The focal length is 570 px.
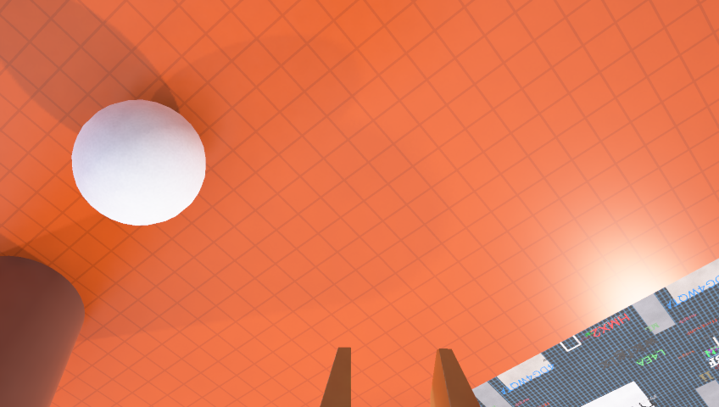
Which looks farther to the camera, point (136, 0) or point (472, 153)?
point (472, 153)

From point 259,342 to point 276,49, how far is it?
129 mm

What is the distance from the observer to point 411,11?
0.178m

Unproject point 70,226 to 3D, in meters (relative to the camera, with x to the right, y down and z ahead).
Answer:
(-0.111, 0.009, 0.218)

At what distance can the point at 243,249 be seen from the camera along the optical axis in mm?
224

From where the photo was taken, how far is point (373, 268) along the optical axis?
0.228 metres

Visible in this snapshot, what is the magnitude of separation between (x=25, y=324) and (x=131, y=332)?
0.168ft

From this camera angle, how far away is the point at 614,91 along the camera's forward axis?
0.628 ft

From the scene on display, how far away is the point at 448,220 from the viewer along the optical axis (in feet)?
0.711

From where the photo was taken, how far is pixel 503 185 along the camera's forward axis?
20.9 centimetres

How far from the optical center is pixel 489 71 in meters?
0.188

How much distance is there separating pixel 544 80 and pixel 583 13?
2.3 centimetres

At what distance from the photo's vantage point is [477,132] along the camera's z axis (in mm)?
199

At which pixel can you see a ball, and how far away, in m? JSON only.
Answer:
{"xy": [138, 162], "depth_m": 0.164}

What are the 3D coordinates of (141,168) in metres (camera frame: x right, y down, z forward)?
(-0.063, -0.010, 0.164)

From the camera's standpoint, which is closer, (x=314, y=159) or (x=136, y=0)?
(x=136, y=0)

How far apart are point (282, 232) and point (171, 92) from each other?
2.57 inches

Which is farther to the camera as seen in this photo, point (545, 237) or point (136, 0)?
point (545, 237)
